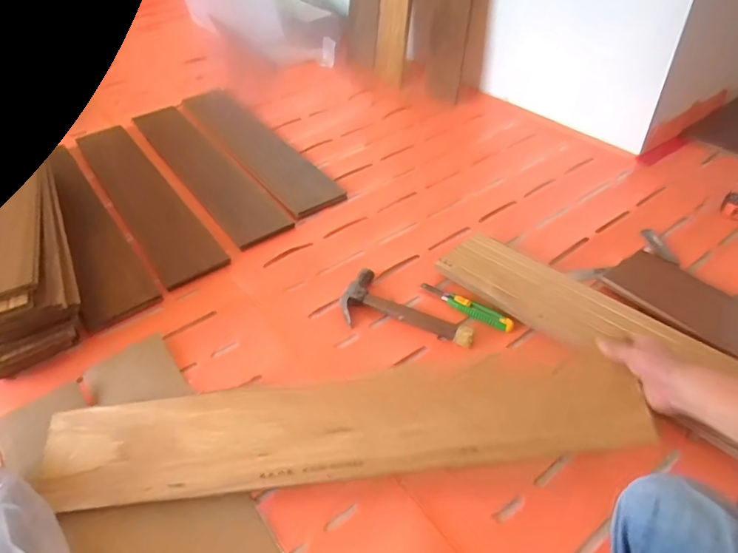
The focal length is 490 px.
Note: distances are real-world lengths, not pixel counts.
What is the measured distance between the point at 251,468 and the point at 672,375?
584 millimetres

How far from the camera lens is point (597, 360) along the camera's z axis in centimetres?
80.6

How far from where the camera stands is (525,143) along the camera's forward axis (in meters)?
1.43

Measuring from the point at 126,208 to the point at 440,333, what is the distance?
0.97 metres

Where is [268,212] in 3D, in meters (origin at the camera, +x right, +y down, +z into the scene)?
(-0.262, -0.166, 1.272)

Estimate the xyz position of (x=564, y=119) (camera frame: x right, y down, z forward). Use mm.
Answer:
(664, -534, 1661)

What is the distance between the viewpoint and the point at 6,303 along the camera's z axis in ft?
2.73

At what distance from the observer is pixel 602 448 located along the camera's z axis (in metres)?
0.67

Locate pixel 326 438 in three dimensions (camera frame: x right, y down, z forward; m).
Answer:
(-0.063, 0.239, 0.724)

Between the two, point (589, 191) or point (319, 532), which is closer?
point (319, 532)

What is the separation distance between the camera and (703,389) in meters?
0.57

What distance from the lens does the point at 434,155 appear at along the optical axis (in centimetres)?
140.2

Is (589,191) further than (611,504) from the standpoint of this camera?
Yes

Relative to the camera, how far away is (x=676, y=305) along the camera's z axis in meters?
0.96

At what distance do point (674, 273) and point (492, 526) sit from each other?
2.104 feet

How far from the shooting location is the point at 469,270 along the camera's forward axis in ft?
3.40

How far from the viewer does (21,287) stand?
0.84 m

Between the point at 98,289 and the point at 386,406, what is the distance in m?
0.75

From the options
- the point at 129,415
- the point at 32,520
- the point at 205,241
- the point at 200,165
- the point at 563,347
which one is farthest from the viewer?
the point at 200,165

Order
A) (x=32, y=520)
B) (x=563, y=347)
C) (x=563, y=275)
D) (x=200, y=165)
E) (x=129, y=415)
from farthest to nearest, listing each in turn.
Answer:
(x=200, y=165)
(x=563, y=275)
(x=563, y=347)
(x=129, y=415)
(x=32, y=520)

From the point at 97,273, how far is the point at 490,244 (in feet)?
3.00

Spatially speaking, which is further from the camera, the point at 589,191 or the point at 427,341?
the point at 589,191

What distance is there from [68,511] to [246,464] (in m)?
0.27
